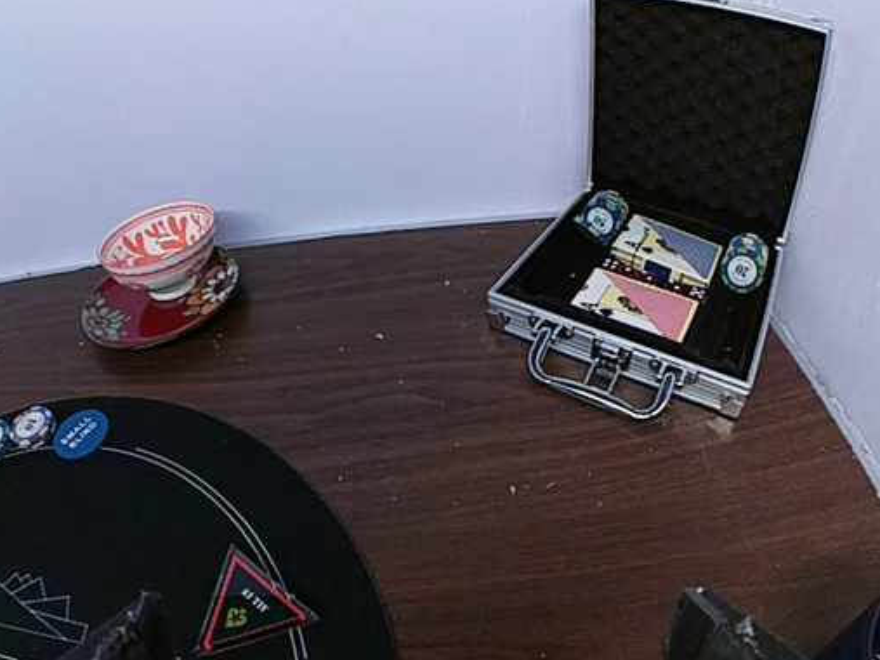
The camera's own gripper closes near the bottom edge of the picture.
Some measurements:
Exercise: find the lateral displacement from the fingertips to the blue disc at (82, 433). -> 25.5cm left, roughly.
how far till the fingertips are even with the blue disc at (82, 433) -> The blue disc at (82, 433): 26.1cm.
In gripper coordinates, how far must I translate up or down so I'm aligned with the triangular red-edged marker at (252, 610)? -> It's 16.8cm down.
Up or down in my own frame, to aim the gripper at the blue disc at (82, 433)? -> Move down.
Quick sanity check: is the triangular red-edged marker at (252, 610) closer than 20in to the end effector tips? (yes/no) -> Yes
